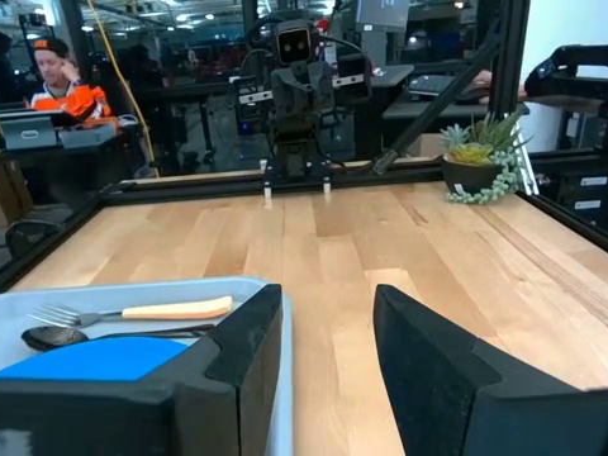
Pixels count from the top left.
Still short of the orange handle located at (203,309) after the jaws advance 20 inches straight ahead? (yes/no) No
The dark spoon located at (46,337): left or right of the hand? left
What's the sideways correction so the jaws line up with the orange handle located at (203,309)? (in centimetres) left by 9.8
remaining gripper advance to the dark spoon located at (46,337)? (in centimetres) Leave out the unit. 22.4
